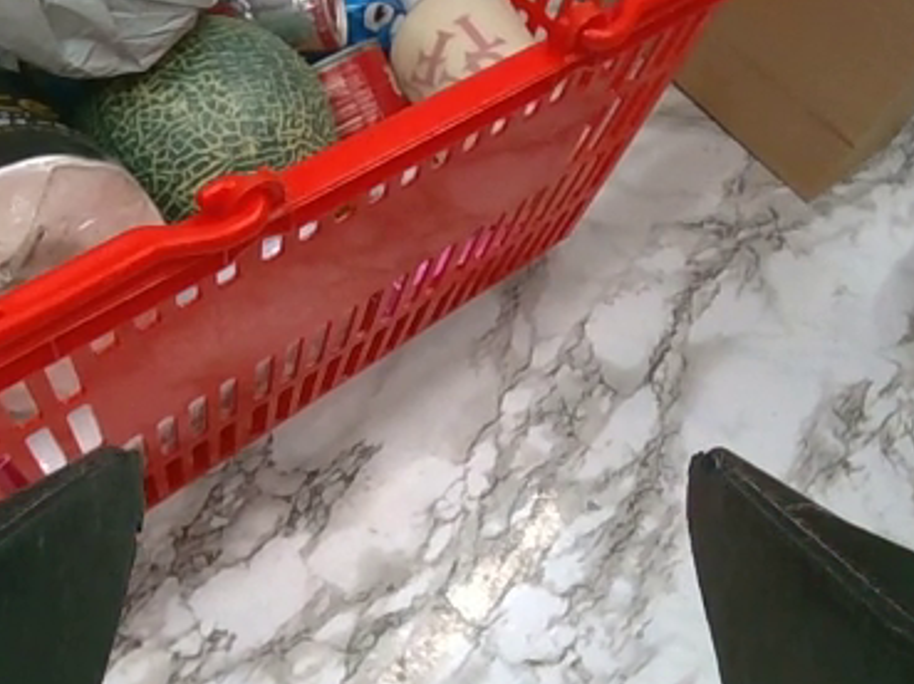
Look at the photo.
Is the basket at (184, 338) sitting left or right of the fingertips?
I'd say left.
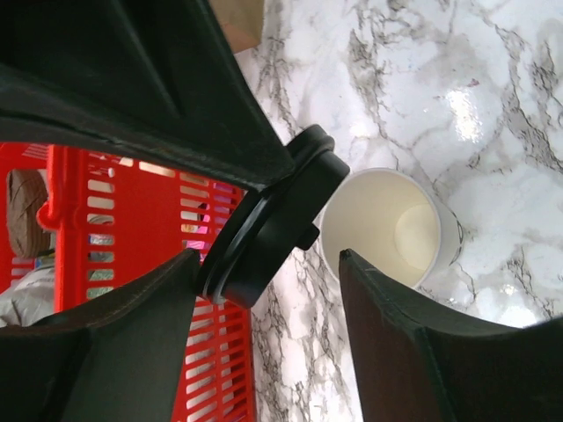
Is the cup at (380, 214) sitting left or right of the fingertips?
I'd say right.
